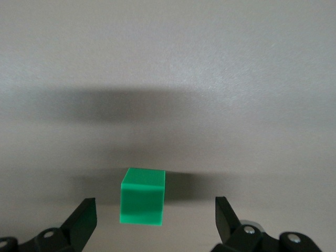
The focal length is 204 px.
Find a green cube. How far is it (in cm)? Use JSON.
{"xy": [143, 196], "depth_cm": 15.9}
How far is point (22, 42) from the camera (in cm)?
16.7
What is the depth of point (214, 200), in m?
0.194
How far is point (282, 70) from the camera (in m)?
0.172
